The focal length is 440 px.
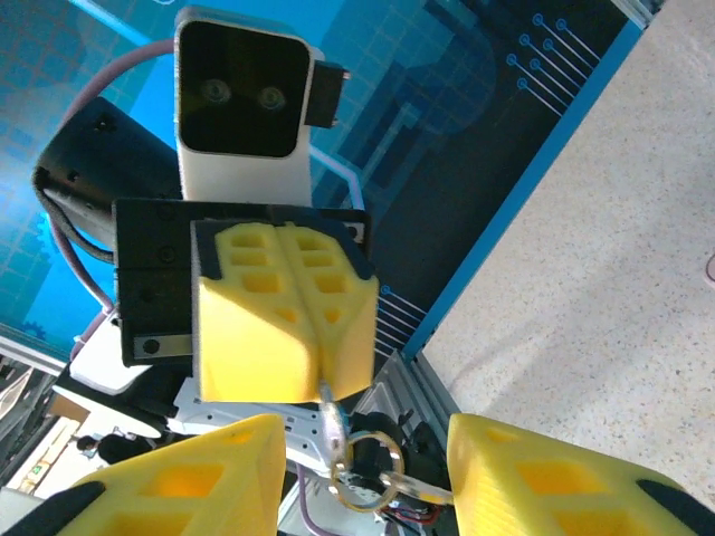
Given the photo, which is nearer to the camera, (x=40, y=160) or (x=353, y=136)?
(x=40, y=160)

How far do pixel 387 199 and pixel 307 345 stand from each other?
0.685 m

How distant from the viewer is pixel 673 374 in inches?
14.74

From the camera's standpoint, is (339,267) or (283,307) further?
(339,267)

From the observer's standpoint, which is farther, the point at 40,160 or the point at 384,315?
the point at 384,315

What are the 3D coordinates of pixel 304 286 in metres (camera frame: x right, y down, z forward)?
(-0.015, 0.004, 0.118)

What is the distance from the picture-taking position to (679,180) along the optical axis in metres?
0.471

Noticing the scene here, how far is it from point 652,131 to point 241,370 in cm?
62.5

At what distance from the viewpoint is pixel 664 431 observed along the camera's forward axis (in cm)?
35.7

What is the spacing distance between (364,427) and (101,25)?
0.661m

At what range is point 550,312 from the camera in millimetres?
540

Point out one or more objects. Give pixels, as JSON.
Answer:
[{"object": "small silver metal key", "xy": [331, 415]}]

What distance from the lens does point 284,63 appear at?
0.474ft

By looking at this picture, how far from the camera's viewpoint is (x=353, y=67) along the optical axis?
0.696 meters

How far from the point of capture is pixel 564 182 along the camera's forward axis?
0.650m

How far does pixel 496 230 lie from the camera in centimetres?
76.3

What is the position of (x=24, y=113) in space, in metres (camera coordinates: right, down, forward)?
(-0.492, -0.234, 0.635)

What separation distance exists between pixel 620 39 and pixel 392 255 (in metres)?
0.530
